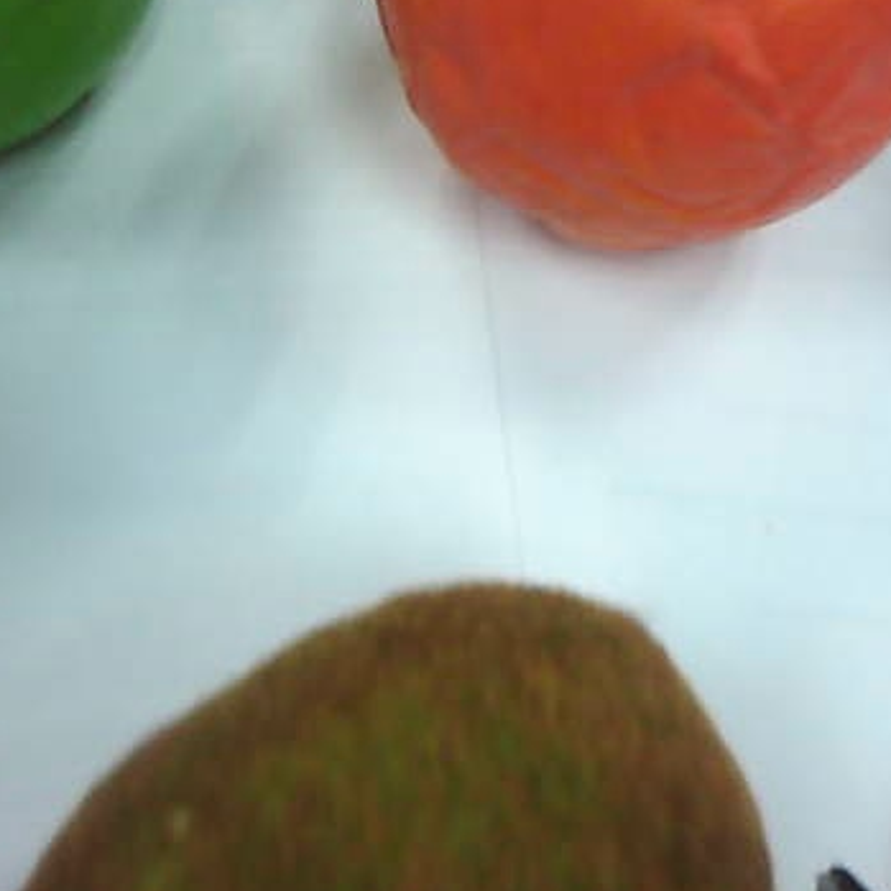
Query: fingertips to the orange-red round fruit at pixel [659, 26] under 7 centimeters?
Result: no
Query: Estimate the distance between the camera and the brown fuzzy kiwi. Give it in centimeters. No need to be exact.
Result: 9
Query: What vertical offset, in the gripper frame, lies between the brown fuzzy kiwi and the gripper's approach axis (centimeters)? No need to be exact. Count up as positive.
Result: 1
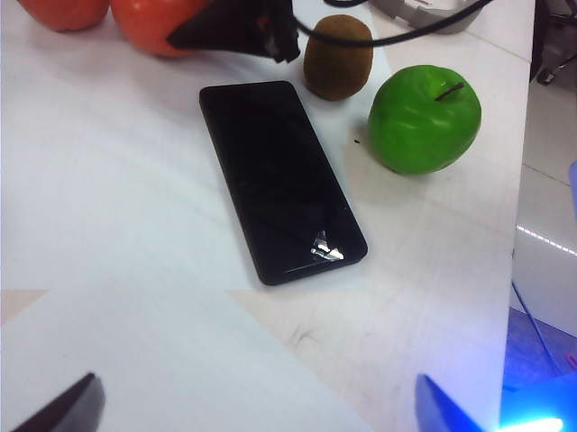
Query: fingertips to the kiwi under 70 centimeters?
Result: yes
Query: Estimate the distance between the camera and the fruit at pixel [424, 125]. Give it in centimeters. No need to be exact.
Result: 29
